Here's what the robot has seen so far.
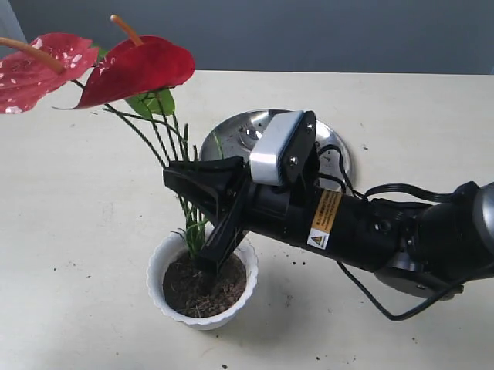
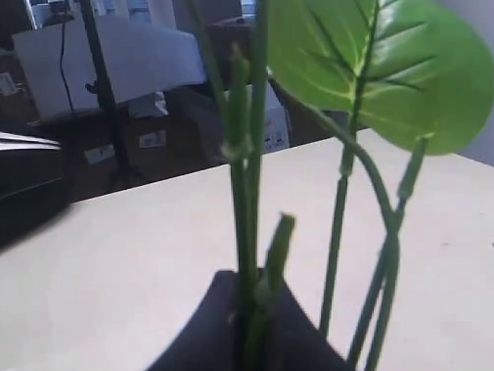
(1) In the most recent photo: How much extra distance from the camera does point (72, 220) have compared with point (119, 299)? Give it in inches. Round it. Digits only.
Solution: 8
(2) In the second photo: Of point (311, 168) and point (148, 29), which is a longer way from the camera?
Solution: point (148, 29)
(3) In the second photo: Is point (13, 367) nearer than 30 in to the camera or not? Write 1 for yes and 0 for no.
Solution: 1
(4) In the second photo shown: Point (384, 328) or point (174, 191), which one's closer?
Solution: point (384, 328)
